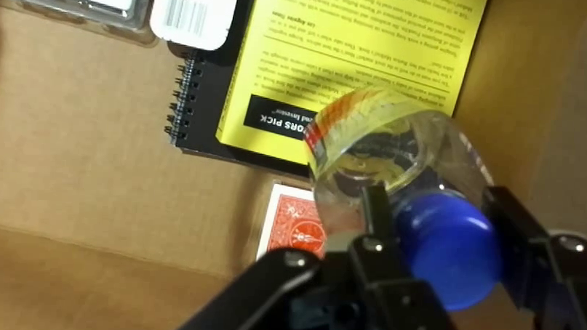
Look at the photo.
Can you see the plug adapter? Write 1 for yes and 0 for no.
0
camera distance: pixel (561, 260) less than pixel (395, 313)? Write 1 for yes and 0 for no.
0
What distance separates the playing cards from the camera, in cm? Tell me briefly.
The playing cards are at a depth of 36.6 centimeters.
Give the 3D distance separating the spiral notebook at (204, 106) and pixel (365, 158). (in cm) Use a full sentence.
In the real scene, the spiral notebook at (204, 106) and pixel (365, 158) are separated by 18.4 centimeters, point to point.
